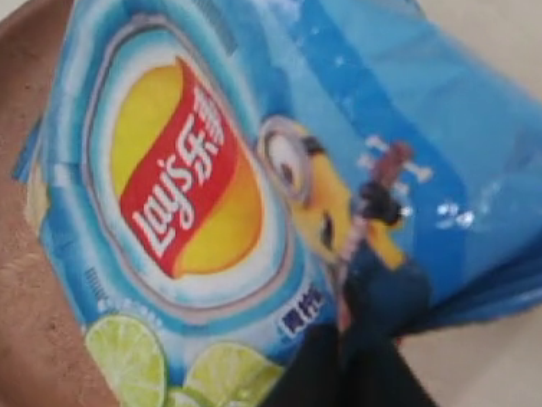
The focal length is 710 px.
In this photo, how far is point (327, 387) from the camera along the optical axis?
97 mm

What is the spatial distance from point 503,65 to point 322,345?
0.123m

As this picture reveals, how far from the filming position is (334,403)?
96 millimetres

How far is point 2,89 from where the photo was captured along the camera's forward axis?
21.9cm

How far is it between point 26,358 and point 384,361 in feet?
0.508

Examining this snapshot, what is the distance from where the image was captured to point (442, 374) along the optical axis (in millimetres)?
203

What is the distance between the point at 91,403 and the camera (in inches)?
8.63

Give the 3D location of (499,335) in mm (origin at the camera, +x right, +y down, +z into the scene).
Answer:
(66, 38, 200)

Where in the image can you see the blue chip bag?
(242, 171)

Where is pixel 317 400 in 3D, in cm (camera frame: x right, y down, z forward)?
(0.6, 2.6, 9.2)

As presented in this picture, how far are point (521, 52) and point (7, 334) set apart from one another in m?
0.176

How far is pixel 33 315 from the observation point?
22.6cm

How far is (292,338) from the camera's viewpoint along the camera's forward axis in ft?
0.405

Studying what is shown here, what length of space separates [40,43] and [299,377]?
156 millimetres

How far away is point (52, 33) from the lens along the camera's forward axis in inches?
8.53
